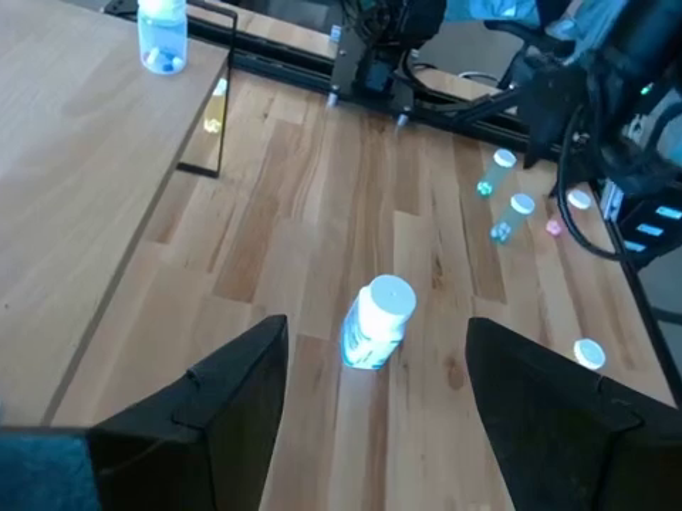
A string stretched from the surface at (208, 121) to the surface at (20, 213) would measure 344mm.
The photo places the surface at (206, 27) at a depth of 667mm.
The depth of the surface at (208, 121) is 561mm.
Looking through the camera, the surface at (536, 443) is about 77mm away.
